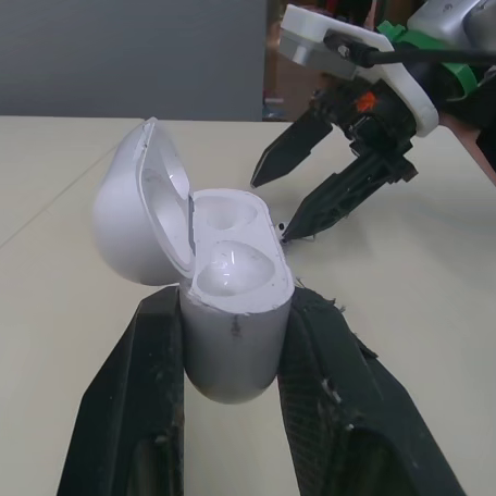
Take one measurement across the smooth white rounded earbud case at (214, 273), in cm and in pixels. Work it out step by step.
Physical span: about 5.4 cm
Edges: (121, 143), (278, 362)
Apparent span = sqrt((278 - 121)^2 + (362 - 143)^2) = 269 px
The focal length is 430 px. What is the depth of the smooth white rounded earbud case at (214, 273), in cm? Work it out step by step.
Depth = focal length * physical span / apparent span = 430 * 5.4 / 269 = 8.6 cm
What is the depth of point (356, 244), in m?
0.31
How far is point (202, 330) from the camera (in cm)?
7.6
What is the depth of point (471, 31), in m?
0.24
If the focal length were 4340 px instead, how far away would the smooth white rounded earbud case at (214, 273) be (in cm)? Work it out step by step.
Depth = focal length * physical span / apparent span = 4340 * 5.4 / 269 = 87.1 cm
